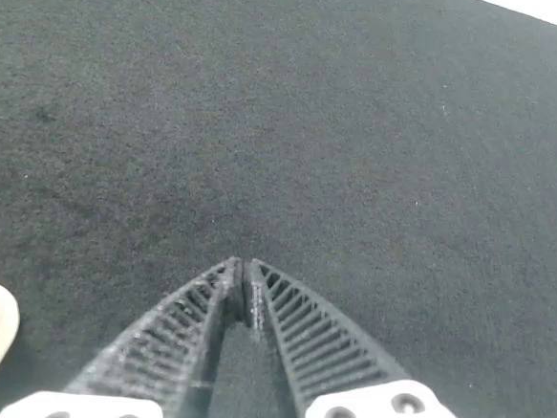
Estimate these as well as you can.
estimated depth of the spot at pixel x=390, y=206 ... 21.7 cm
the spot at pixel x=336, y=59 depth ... 26.0 cm
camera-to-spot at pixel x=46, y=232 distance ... 17.5 cm
